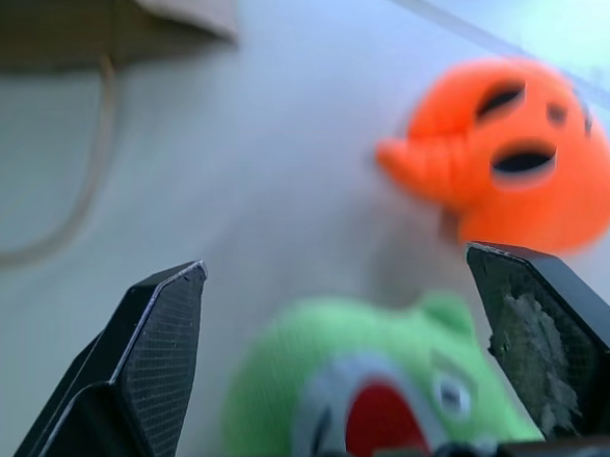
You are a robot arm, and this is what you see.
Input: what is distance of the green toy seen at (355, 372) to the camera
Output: I'd say 10.7 cm.
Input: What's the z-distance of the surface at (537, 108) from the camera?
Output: I'd say 16.0 cm.
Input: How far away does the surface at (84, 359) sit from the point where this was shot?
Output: About 6.4 cm from the camera.
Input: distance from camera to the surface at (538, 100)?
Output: About 16.1 cm.
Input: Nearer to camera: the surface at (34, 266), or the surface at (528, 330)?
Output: The surface at (528, 330) is closer to the camera.
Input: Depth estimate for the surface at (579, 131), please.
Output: About 15.6 cm from the camera.
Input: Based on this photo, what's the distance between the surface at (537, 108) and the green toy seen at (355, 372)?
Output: Roughly 12.7 cm in a straight line.
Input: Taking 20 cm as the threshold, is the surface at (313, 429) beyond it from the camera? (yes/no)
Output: No
